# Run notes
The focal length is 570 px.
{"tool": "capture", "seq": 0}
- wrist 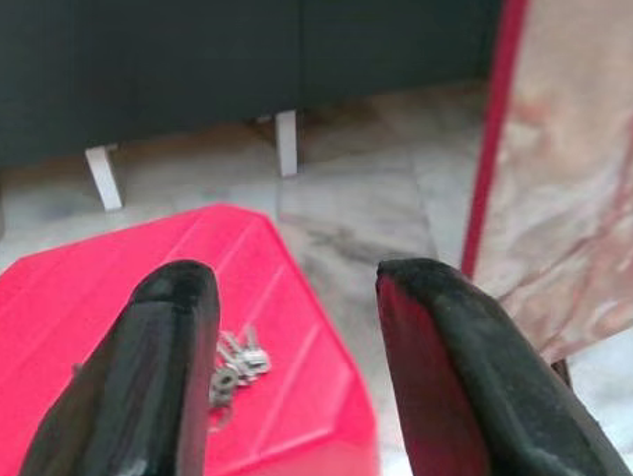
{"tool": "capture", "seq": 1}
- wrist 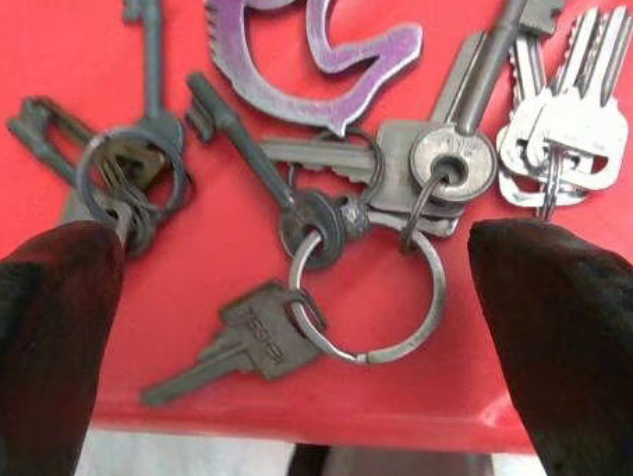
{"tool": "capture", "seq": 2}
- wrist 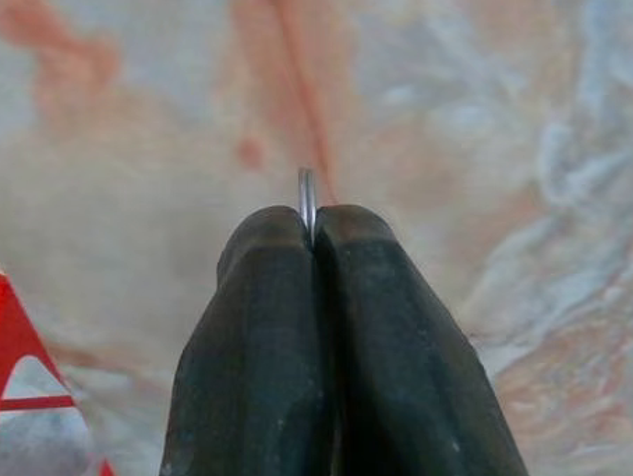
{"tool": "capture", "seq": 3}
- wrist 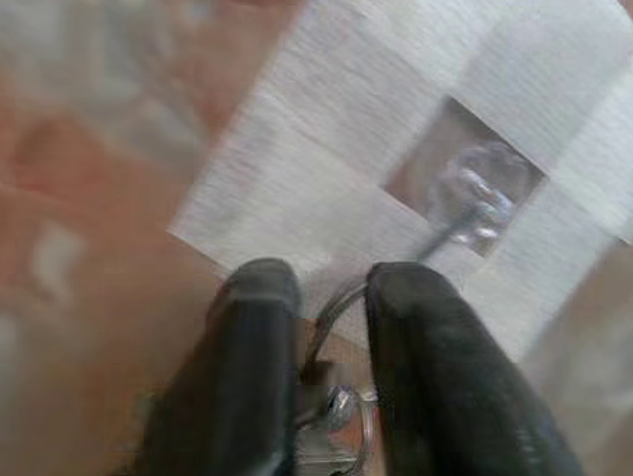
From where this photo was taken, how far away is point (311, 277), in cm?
12.4 cm
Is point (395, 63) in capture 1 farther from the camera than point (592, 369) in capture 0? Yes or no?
no
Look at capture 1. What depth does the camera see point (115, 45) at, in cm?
15.8 cm
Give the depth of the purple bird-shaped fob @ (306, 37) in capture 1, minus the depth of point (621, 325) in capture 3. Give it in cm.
-2.5 cm
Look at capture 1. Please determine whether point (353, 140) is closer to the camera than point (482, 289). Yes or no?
no
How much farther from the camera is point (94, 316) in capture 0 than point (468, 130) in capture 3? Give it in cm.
31.4 cm
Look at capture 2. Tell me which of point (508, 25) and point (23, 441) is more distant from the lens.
point (23, 441)
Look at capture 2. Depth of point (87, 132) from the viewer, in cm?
18.6 cm
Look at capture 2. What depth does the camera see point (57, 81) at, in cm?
17.4 cm
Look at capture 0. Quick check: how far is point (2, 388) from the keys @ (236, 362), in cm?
17.2 cm
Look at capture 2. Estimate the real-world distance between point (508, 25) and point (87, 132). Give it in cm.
14.5 cm
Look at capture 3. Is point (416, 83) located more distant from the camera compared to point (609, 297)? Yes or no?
no
